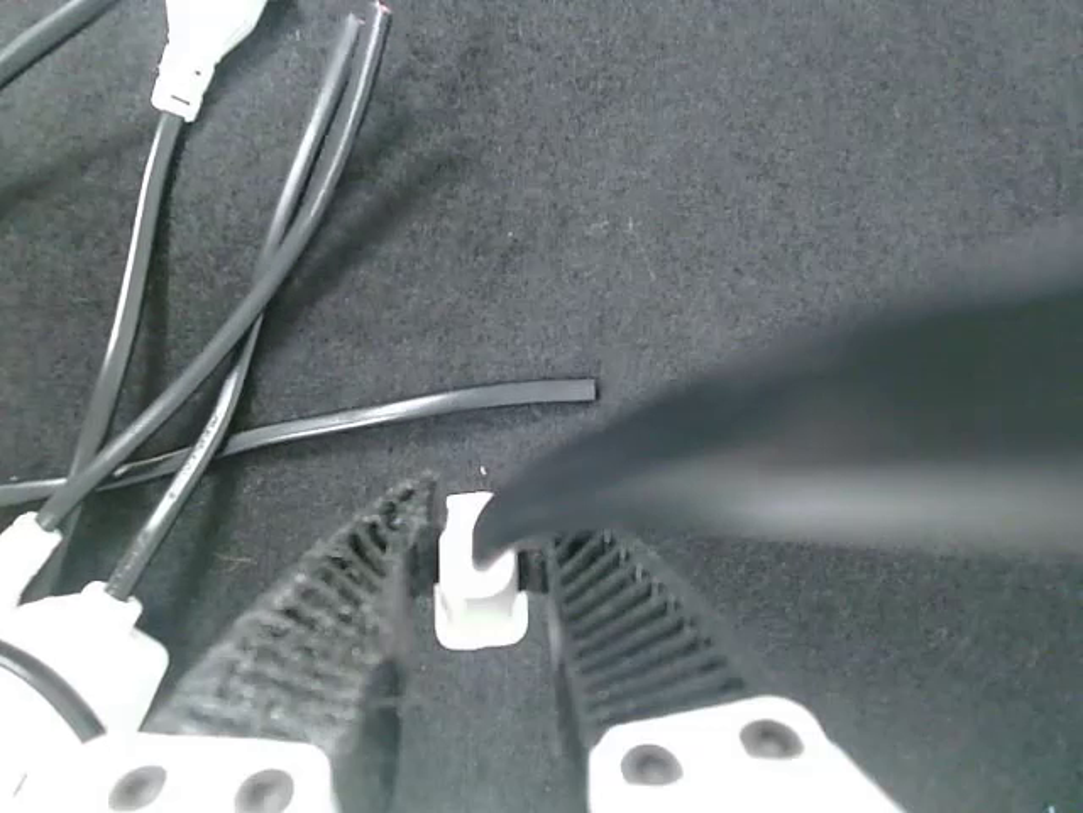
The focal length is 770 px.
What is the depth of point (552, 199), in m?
0.17
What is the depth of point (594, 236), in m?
0.17
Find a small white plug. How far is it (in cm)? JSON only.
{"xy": [478, 593], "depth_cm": 11.9}
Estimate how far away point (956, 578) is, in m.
0.16
